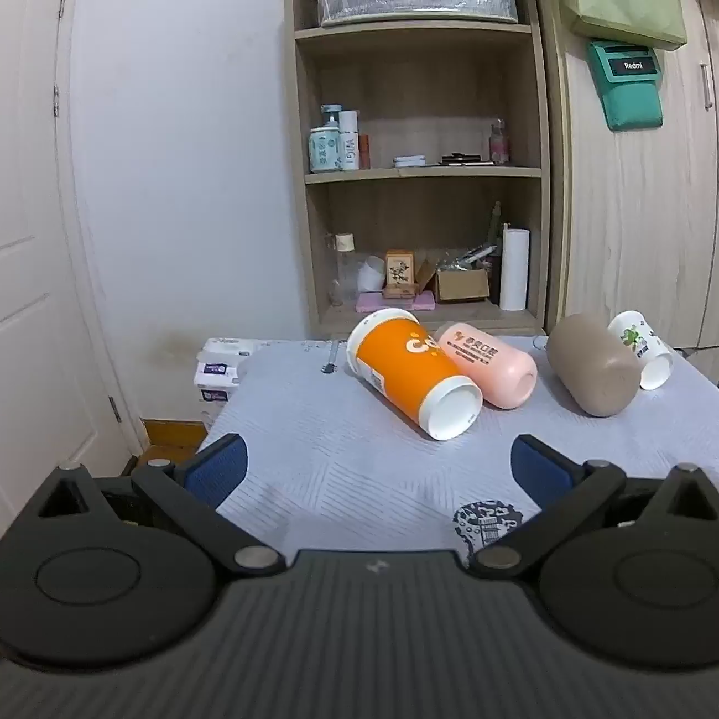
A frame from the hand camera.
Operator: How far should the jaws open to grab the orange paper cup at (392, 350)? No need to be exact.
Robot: 0.07 metres
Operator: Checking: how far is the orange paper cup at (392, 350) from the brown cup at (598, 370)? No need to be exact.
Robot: 0.20 metres
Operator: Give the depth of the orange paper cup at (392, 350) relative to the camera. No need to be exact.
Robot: 0.39 metres
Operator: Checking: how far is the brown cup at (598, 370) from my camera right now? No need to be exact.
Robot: 0.35 metres
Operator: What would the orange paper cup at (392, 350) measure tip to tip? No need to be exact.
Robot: 0.15 metres
